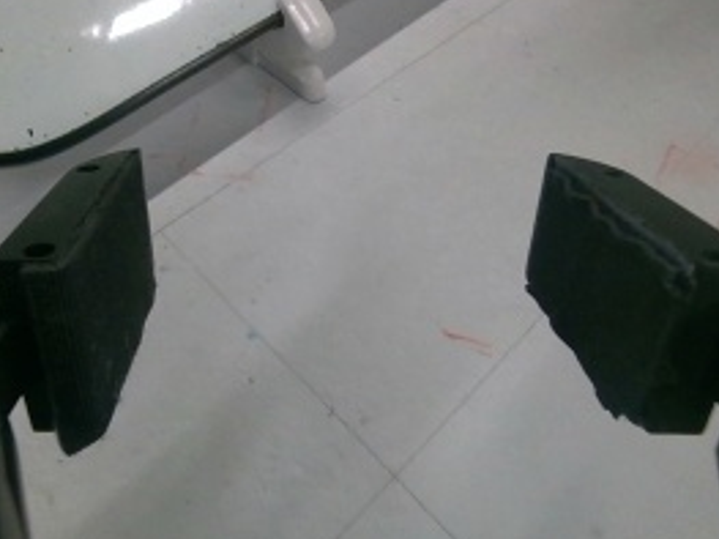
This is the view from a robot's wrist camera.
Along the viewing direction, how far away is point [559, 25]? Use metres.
0.242 m.
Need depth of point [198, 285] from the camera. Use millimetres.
161 mm.
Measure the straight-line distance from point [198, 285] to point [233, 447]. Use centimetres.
4.5 cm.
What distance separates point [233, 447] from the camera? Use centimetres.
14.1 cm.
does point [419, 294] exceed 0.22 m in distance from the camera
No.
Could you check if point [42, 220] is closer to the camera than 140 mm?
Yes.
